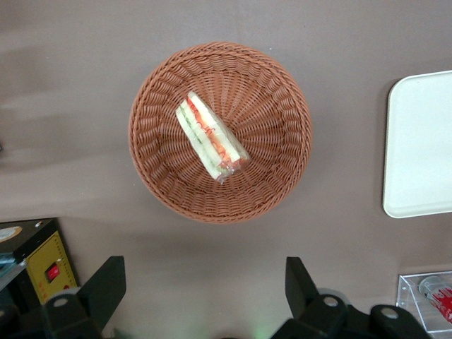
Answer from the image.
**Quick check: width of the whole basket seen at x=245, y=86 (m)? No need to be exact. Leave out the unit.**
0.29

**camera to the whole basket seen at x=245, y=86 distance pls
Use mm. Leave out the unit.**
449

